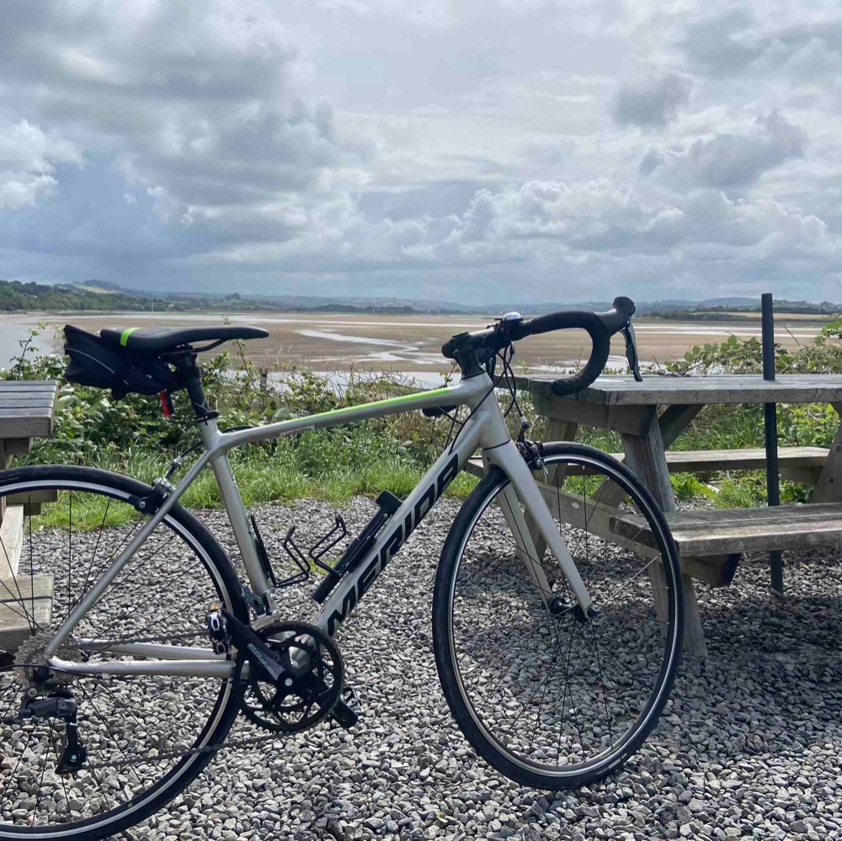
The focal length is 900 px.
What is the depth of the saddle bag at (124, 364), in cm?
218.8
